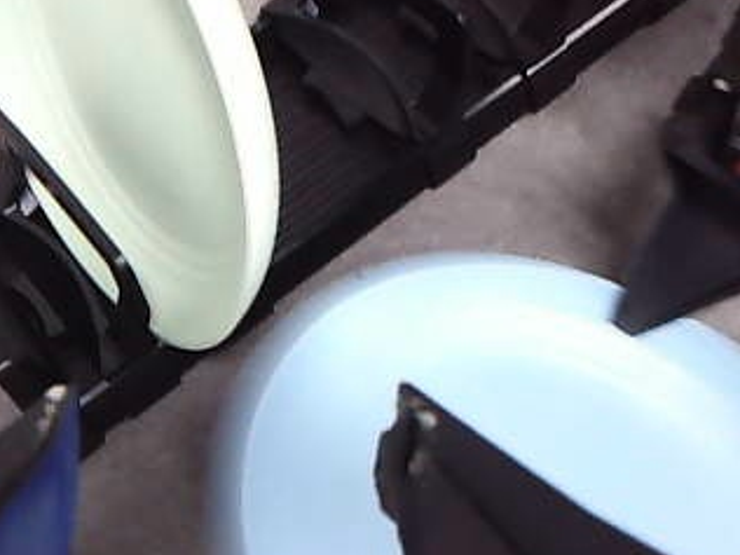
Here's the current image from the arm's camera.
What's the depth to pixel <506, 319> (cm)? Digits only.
39.0
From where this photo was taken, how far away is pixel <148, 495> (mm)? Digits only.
392
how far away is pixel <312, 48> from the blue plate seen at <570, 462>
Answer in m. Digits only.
0.212
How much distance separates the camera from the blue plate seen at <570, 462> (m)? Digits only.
0.369
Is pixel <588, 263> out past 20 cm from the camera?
yes
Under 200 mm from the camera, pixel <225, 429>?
no
